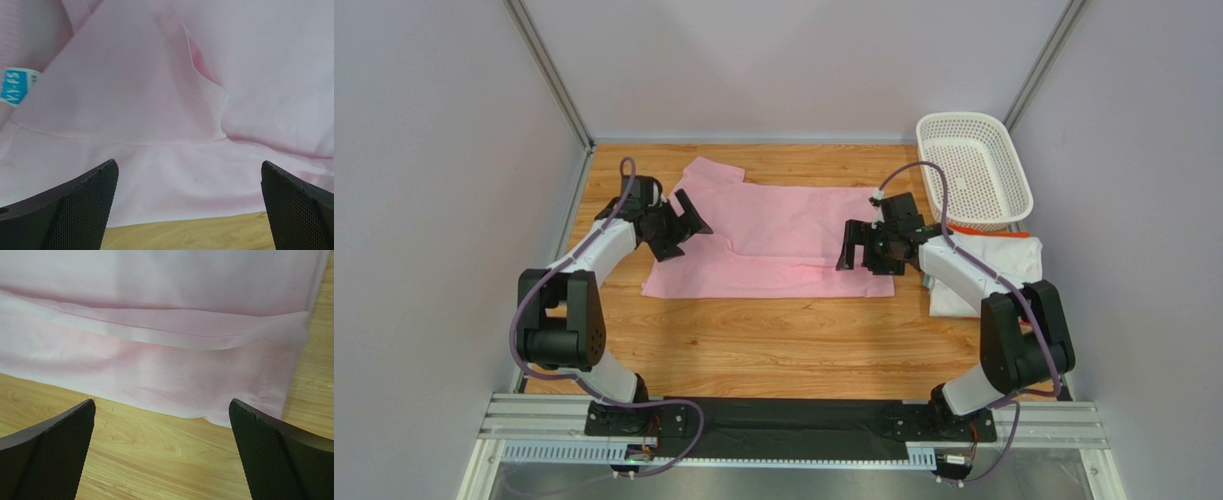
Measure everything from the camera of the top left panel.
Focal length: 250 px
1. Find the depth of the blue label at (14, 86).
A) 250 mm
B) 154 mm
B)
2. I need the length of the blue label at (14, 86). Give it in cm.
2.4 cm
